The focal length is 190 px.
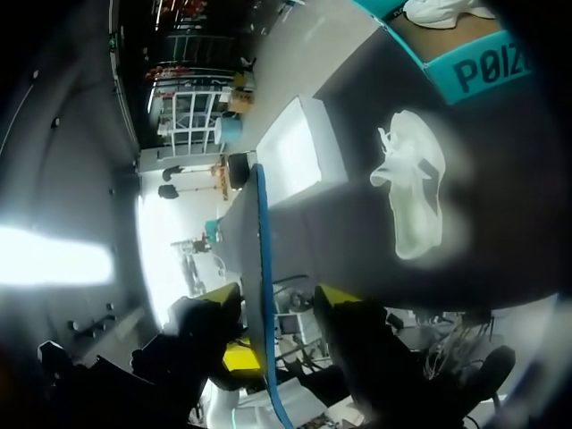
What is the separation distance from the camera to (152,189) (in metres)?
3.919

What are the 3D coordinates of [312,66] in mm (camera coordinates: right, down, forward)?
(331, -1533, 1475)

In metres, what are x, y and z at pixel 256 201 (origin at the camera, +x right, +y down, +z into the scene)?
(-0.014, -0.008, 0.112)

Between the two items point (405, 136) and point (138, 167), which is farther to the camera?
point (138, 167)

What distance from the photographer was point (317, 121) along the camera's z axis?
0.496m

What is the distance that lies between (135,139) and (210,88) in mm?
2562

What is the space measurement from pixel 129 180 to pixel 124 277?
95.26 inches

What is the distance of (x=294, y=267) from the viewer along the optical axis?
0.847 m

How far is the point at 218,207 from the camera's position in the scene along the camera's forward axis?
14.846 ft

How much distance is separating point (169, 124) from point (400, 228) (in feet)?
14.375

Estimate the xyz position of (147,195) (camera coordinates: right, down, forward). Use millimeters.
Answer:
(-3310, -506, 3831)

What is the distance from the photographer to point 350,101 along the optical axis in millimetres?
432

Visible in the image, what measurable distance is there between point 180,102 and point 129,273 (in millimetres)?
3994

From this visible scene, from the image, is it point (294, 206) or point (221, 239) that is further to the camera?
point (221, 239)

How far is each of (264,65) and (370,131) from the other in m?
2.976

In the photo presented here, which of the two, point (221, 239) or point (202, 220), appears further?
point (202, 220)

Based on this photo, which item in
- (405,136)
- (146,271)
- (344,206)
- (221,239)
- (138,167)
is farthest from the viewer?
(138,167)

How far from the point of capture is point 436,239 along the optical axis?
0.913 feet

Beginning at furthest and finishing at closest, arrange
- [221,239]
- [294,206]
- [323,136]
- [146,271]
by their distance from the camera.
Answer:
1. [146,271]
2. [221,239]
3. [294,206]
4. [323,136]

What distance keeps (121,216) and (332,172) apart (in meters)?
4.927

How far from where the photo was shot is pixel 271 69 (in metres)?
2.171

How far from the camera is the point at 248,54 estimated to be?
2.745m

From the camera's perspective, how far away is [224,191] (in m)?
4.564
